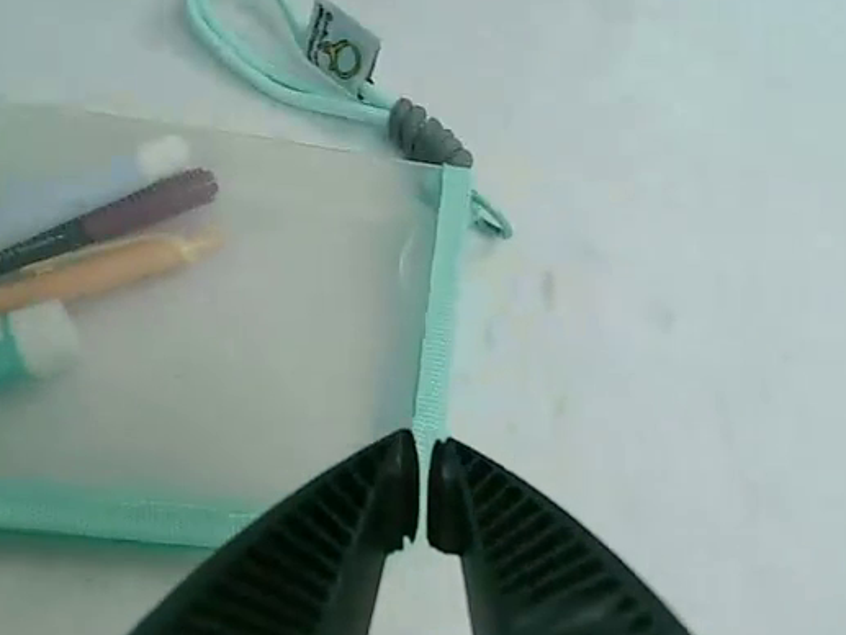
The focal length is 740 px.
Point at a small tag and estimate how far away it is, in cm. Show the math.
Pixel: (341, 46)
Opposite edges: (309, 23), (371, 71)
Size in the image = sqrt((371 - 309)^2 + (71 - 23)^2) = 78 px
Actual size: about 3.3 cm
Depth = focal length * actual size / size in the image = 740 * 3.3 / 78 = 31.3 cm
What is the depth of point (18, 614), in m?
0.202
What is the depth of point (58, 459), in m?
0.223
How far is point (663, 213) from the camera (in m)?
0.316
